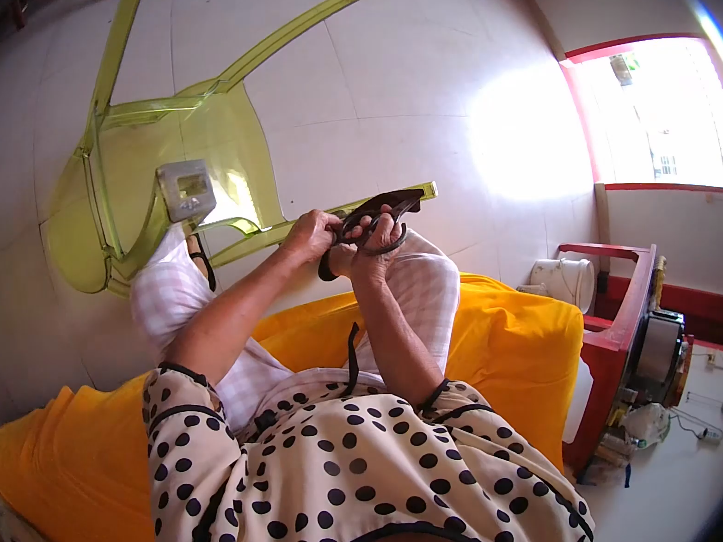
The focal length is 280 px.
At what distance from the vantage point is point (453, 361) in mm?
558

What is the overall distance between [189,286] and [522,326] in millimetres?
631

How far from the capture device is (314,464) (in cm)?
19.0

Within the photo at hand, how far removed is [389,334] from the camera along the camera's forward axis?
0.380 meters

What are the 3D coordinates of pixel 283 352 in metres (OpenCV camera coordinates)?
(-0.150, 0.157, 0.518)

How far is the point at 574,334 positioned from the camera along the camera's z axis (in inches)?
19.27

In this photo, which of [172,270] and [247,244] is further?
[247,244]

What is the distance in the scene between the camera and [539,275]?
1.425m

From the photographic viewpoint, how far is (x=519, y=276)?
1.464 m

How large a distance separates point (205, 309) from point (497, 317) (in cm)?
56.1

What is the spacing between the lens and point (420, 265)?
498 mm

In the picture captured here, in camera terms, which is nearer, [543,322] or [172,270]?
[172,270]

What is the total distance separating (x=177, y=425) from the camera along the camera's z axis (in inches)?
7.33

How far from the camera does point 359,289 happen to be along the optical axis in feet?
1.365

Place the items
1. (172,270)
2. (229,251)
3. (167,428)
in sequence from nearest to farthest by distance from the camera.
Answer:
(167,428) → (172,270) → (229,251)

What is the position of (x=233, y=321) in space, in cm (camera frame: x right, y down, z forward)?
(-14.5, 5.7, 29.5)

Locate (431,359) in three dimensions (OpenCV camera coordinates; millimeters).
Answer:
(97, 122, 372)

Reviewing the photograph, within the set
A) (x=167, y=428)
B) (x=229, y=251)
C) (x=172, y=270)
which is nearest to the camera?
(x=167, y=428)

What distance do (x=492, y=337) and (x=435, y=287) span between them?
0.221 m

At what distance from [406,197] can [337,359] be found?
320 millimetres

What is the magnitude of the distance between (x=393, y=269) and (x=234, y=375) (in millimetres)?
339

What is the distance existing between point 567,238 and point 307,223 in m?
2.191

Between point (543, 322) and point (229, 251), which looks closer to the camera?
point (543, 322)
